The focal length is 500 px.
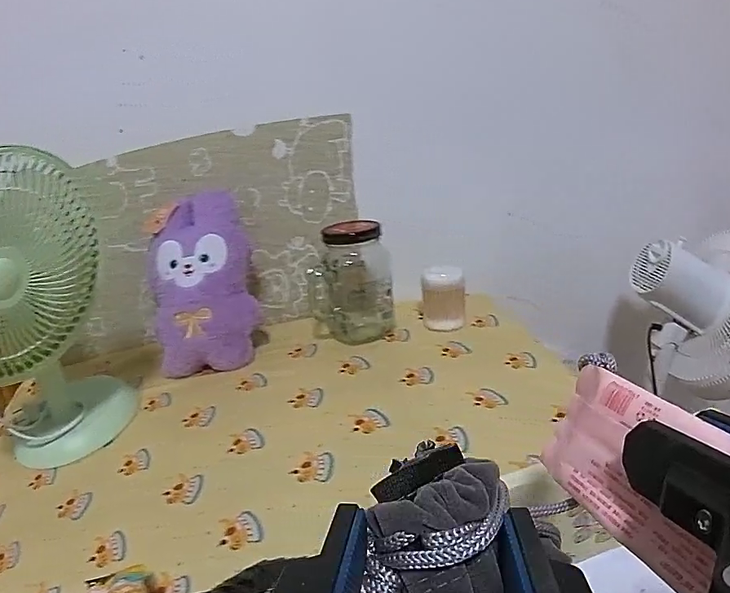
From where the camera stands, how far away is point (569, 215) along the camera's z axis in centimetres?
74.8

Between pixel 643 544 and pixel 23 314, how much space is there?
463mm

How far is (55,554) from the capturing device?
1.053ft

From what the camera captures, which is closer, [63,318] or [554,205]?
[63,318]

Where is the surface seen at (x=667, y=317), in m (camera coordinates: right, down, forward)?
(0.469, 0.017, 0.684)

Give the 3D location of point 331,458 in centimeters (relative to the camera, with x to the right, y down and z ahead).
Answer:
(-3.0, 13.6, 41.2)

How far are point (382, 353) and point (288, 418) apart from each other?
0.153 m

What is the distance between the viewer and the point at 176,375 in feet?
1.931

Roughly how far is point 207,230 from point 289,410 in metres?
0.250

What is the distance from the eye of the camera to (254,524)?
0.343 metres

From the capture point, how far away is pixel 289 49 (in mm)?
598

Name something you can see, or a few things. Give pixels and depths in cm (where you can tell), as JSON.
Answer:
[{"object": "purple plush toy", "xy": [203, 293], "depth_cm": 57.0}, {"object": "small clear container", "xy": [444, 299]}, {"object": "white fan", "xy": [717, 318], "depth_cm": 62.4}, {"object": "glass jar", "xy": [354, 285]}]

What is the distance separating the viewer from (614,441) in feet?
0.422

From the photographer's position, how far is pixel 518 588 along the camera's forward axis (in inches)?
3.13

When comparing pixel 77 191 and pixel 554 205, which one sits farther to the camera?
pixel 554 205

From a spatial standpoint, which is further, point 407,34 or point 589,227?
point 589,227

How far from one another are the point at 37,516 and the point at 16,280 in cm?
21.4

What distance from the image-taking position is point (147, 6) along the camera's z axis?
21.05 inches
